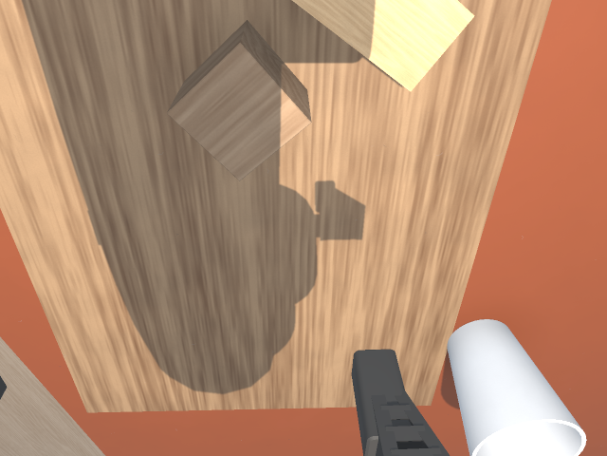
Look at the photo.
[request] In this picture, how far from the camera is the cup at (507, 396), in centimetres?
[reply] 33.1 centimetres.
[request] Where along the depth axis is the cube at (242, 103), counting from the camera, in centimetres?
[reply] 22.9 centimetres.
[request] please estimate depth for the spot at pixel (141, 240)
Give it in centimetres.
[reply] 33.9 centimetres.
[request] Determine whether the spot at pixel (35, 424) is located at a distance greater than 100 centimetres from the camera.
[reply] Yes.
